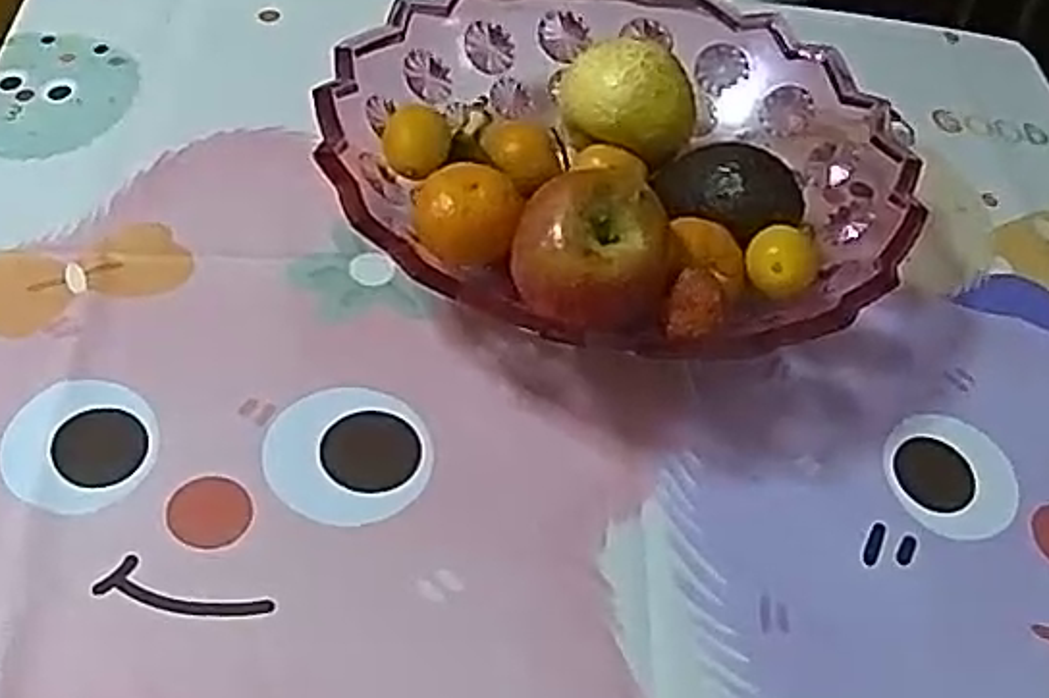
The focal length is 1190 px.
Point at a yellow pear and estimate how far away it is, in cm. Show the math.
Position in the image: (623, 95)
Opposite edges: (554, 97), (699, 97)
Size in the image = 699 - 554 = 145 px
True size ≈ 6.8 cm
Distance = focal length * true size / size in the image = 1190 * 6.8 / 145 = 55.8 cm
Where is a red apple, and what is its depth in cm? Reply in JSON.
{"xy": [591, 245], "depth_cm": 44.7}
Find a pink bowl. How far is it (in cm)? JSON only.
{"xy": [870, 280], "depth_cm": 45.4}
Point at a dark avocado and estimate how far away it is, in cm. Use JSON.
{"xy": [733, 184], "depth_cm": 50.2}
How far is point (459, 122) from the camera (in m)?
0.567
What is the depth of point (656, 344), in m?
0.428
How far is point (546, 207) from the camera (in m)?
0.453
